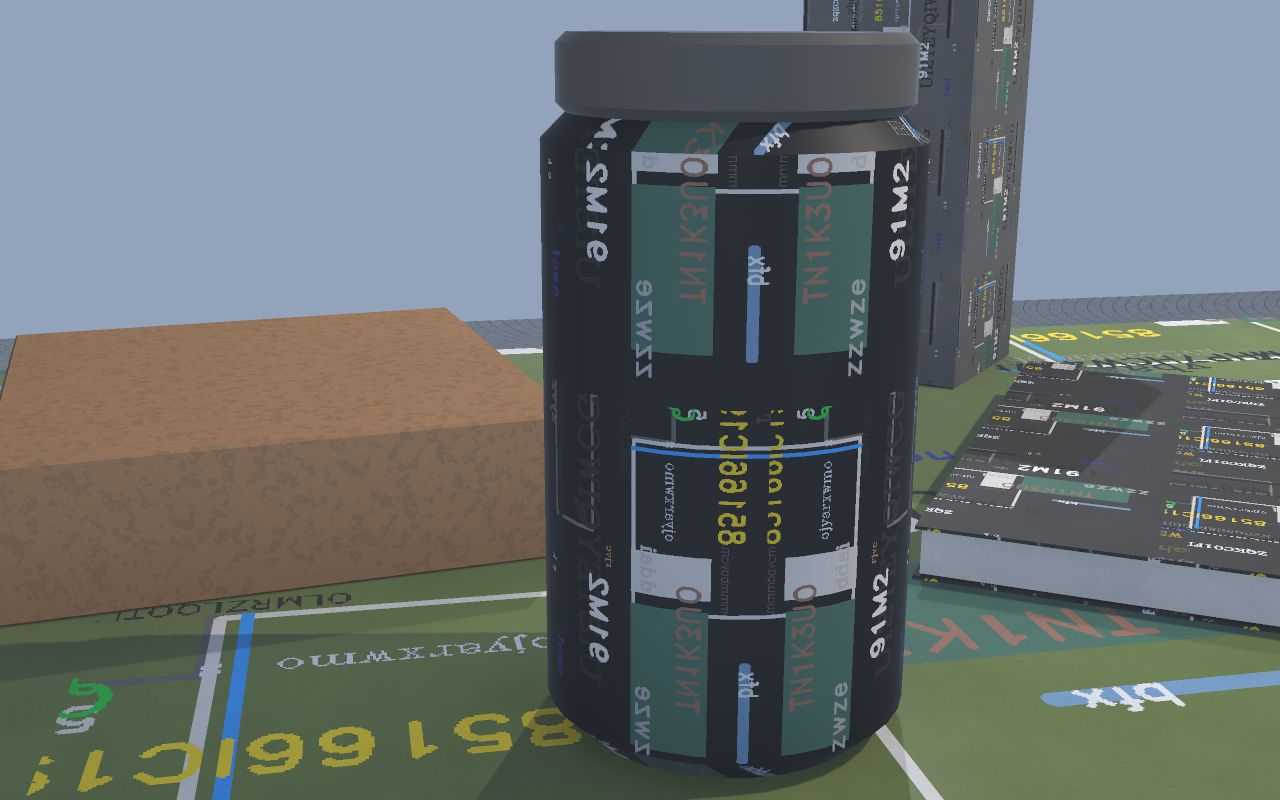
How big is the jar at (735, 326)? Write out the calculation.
Actual size ≈ 13.8 cm
Edges: (735, 31), (735, 777)
Size in the image = 777 - 31 = 746 px
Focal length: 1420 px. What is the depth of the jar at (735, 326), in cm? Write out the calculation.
Distance from the camera = focal length * actual size / size in the image = 1420 * 13.8 / 746 = 26.3 cm
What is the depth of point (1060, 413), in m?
0.482
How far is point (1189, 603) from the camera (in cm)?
35.2
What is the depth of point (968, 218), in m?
0.559
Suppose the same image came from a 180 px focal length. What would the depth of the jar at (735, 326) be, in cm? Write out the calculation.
Distance from the camera = focal length * actual size / size in the image = 180 * 13.8 / 746 = 3.3 cm
